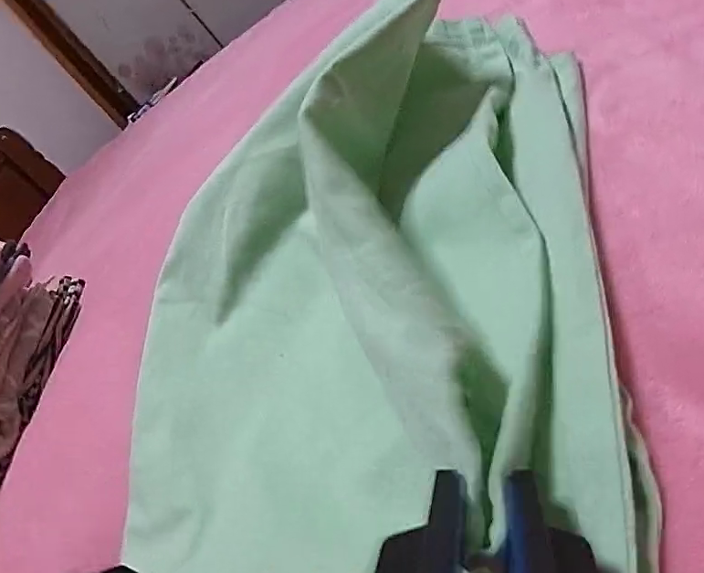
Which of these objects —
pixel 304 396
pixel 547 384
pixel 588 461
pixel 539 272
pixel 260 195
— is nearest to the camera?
pixel 588 461

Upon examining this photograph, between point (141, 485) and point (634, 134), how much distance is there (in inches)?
9.92

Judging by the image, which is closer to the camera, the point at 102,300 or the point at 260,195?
the point at 260,195

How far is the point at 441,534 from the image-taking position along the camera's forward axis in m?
0.089

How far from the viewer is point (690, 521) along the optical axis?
10.0cm

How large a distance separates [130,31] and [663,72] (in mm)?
2567

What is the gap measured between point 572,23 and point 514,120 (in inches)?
4.20

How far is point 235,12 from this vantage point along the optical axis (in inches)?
82.45

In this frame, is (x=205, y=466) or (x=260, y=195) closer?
(x=205, y=466)

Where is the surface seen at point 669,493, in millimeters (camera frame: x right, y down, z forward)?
(72, 48, 107)

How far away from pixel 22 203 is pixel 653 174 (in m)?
2.193

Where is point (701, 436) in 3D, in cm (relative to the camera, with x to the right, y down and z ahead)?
(8.2, 3.5, 11.0)

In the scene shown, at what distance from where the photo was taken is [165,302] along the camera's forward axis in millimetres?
284

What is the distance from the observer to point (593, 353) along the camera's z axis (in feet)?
0.451

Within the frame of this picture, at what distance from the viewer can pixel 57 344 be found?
622mm

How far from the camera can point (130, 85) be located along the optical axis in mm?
2448

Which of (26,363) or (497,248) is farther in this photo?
(26,363)

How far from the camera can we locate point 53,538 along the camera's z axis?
0.322 m

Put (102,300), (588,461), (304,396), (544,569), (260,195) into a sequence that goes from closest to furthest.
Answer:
1. (544,569)
2. (588,461)
3. (304,396)
4. (260,195)
5. (102,300)

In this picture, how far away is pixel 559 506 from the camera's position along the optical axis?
0.116 meters

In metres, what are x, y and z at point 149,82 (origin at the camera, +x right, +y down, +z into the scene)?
(-1.000, -0.960, 2.421)

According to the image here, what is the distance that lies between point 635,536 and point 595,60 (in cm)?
21.6

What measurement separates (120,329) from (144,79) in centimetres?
235.3
